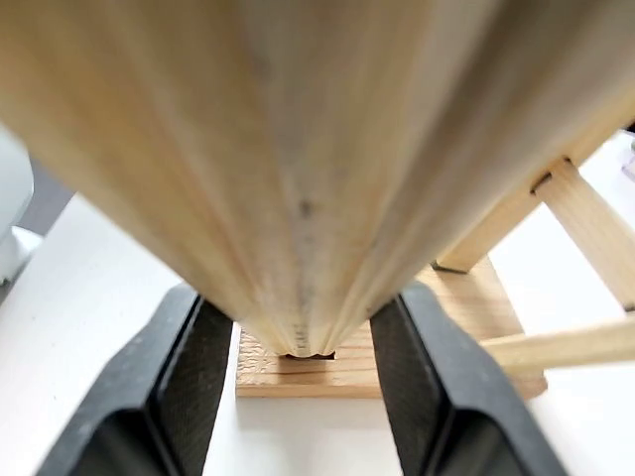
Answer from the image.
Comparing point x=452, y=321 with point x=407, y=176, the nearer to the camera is point x=407, y=176.
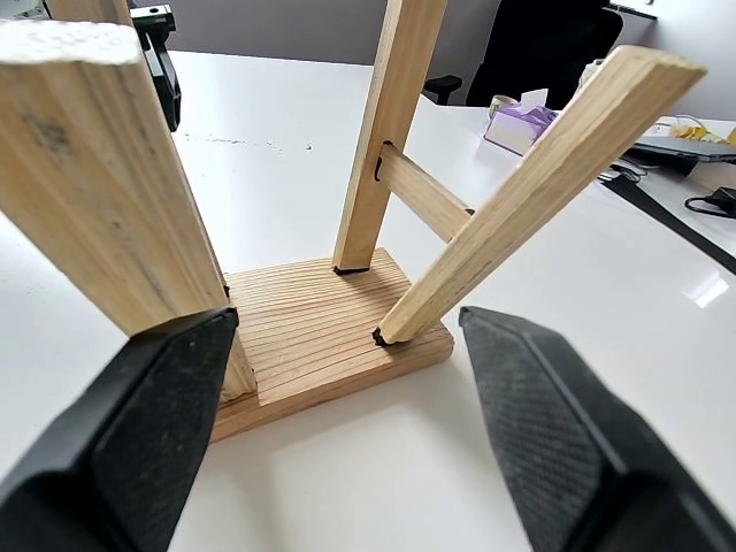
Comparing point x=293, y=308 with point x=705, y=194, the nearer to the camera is point x=293, y=308.
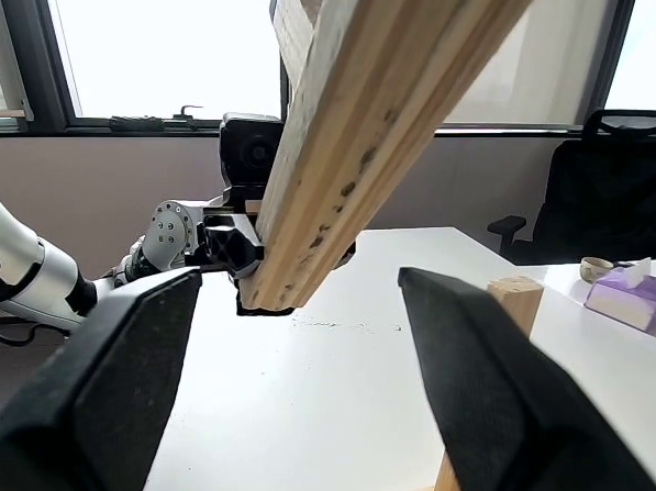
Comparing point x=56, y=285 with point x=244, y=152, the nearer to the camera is point x=244, y=152.
